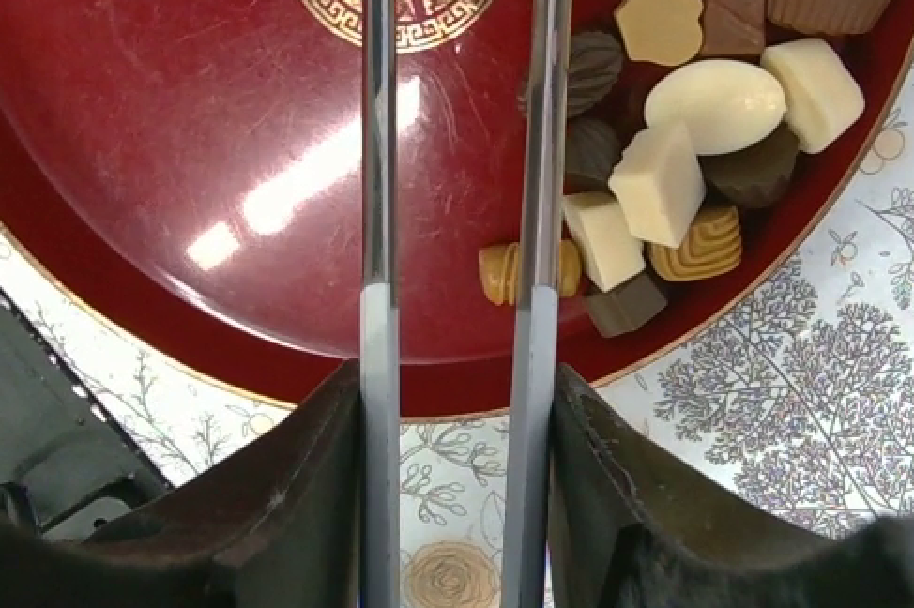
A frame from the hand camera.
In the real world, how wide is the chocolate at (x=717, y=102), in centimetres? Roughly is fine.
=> 3 centimetres.
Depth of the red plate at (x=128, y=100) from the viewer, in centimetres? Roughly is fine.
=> 26 centimetres.
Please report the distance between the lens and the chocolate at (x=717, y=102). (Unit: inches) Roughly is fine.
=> 9 inches.
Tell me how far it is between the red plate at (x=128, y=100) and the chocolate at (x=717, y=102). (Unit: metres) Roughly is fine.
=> 0.18 metres.
